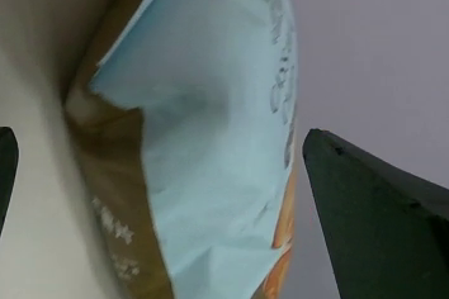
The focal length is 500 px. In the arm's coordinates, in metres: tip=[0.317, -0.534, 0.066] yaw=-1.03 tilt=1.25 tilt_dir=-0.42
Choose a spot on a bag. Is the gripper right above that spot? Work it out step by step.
Bag: at (183, 95)
Spot straight below the gripper: (15, 118)
Error right in the image ≈ 0.010 m
Error up in the image ≈ 0.013 m
Image right, in the arm's axes = (cos(yaw), sin(yaw)) = (cos(-1.03), sin(-1.03)) = (0.515, -0.857)
Image up, in the arm's axes = (-sin(yaw), cos(yaw)) = (0.857, 0.515)
Move = error right * image right + error up * image up = 0.010 * (0.515, -0.857) + 0.013 * (0.857, 0.515) = (0.016, -0.002) m
Target = tip + move = (0.317, -0.534) + (0.016, -0.002) = (0.333, -0.536) m
Length of the move = sqrt(0.016^2 + (-0.002)^2) = 0.016 m
Lined up (within 0.02 m)? 0.016 < 0.02, so yes
